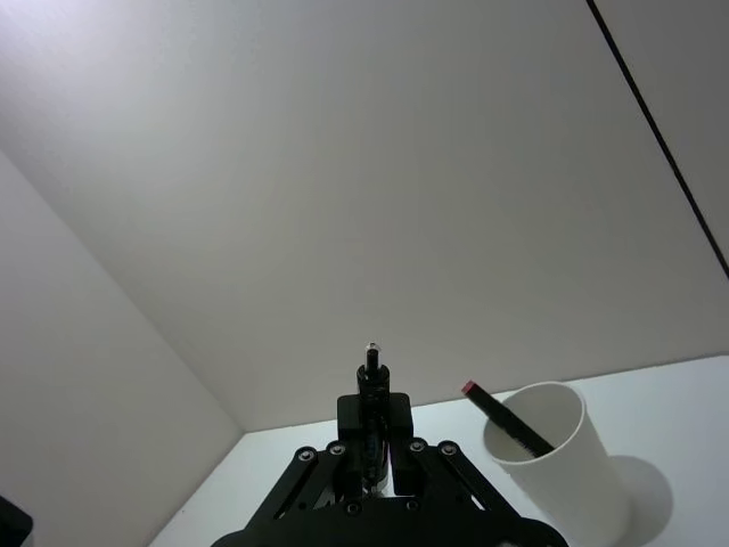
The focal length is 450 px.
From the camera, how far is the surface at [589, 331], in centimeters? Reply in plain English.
From the viewpoint of this photo, the surface at [589, 331] is 50.1 cm away.

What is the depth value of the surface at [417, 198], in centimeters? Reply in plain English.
The surface at [417, 198] is at a depth of 51.2 cm.

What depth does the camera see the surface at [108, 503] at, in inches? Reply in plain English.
Measured from the camera, the surface at [108, 503] is 30.4 in away.

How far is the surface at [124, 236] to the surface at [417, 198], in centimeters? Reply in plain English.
The vector from the surface at [124, 236] to the surface at [417, 198] has a length of 58.5 cm.

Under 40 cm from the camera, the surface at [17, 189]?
No

